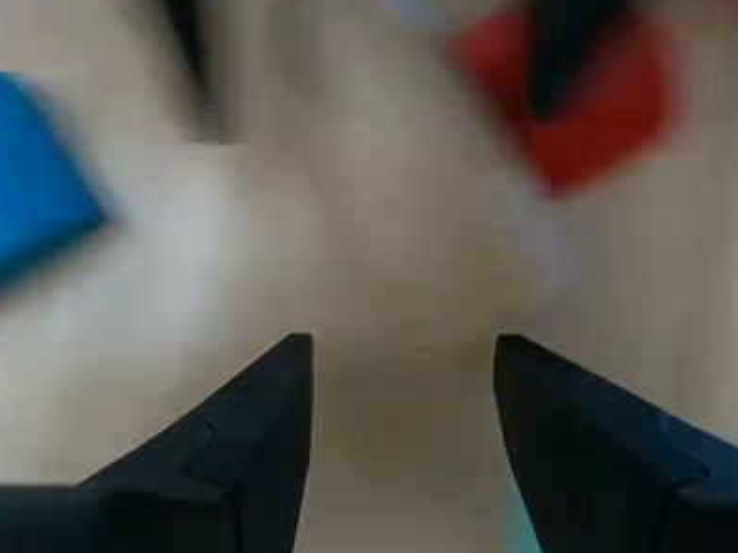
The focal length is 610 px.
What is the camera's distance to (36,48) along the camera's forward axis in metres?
0.109

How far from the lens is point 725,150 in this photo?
5.01 inches

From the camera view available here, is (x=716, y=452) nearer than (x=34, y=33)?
Yes

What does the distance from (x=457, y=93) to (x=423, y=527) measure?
8.3 centimetres

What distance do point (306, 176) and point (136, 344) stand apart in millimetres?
44

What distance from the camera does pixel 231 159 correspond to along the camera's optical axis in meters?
0.113

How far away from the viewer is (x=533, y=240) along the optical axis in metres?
0.120

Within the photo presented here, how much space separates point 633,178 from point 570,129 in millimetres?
26

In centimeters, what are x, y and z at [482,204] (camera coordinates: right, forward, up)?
(2.2, 11.9, 1.4)

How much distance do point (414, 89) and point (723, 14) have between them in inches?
2.72

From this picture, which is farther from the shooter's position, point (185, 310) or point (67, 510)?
point (185, 310)

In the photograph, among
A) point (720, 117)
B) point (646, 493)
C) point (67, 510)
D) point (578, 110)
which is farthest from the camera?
point (720, 117)

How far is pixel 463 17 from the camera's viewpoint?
12.1cm

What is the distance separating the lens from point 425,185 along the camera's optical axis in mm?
118

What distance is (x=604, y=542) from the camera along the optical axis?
0.071m

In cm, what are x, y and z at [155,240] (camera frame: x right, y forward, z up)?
(-3.9, 11.0, 0.7)

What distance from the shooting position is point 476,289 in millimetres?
118

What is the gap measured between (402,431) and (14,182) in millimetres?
79

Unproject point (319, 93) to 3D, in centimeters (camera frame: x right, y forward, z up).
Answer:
(-1.0, 11.6, 3.5)

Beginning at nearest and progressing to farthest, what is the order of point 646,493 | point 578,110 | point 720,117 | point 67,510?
1. point 67,510
2. point 646,493
3. point 578,110
4. point 720,117

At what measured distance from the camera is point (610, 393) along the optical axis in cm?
8.1

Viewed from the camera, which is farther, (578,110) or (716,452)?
(578,110)
